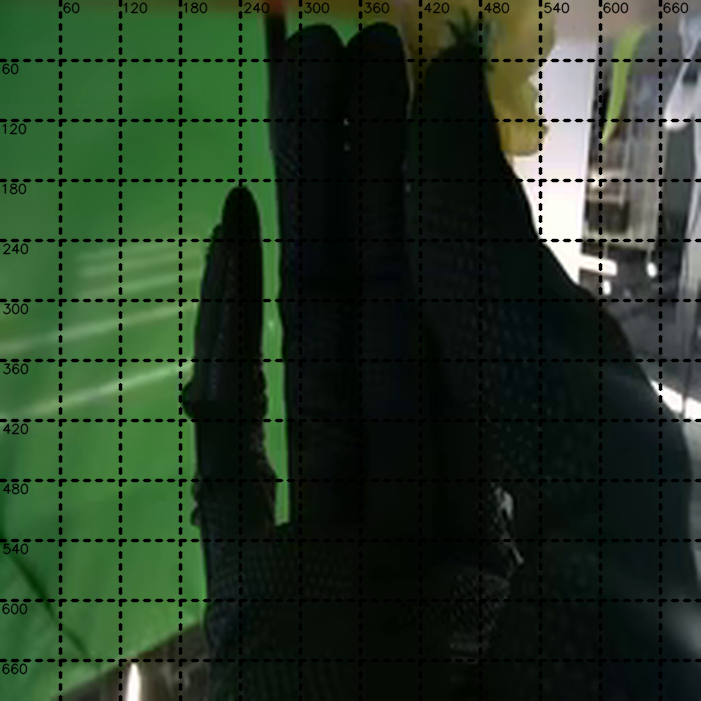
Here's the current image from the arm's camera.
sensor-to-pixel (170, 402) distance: 115.9 centimetres
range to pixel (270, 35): 34.7 centimetres
